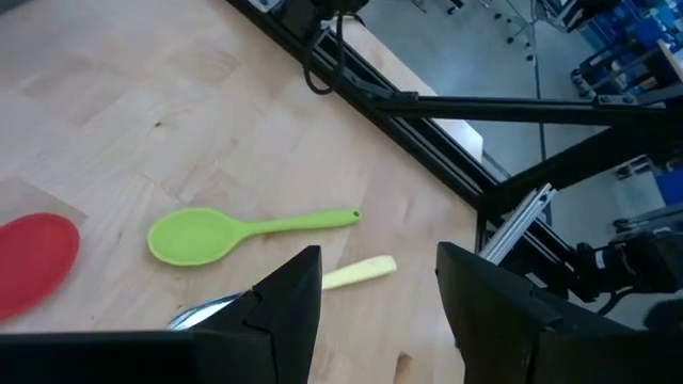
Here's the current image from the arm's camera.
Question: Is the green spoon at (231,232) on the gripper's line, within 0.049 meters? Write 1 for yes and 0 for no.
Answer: 0

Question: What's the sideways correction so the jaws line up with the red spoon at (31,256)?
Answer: Left 0.190 meters.

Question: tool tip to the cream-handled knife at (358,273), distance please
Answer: 0.224 meters.

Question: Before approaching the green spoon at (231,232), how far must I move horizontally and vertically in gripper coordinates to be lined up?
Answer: Left 0.099 meters, down 0.064 meters.

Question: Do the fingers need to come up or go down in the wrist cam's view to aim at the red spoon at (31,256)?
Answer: Down.

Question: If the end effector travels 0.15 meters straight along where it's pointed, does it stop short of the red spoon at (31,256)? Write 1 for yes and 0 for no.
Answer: 0

